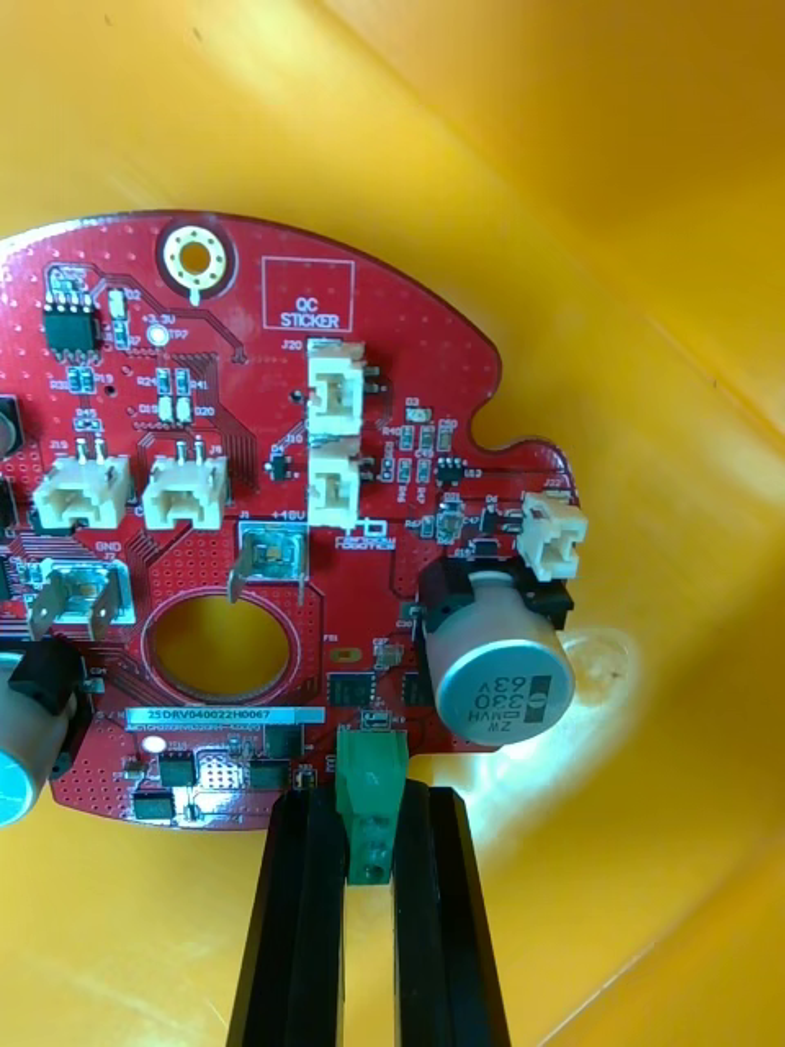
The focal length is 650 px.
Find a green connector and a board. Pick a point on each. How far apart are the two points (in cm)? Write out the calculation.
Green connector: pixel (368, 779), depth ≈ 9.1 cm
Board: pixel (236, 365), depth ≈ 7.5 cm
Gap across the image ≈ 5.7 cm
Depth gap = 9.1 - 7.5 = 1.6 cm
Distance = √(gap across the image² + depth gap²) = √(5.7² + 1.6²) = 5.9 cm
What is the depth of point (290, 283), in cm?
7.1
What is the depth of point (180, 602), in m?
0.09
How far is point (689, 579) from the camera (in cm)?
10.2
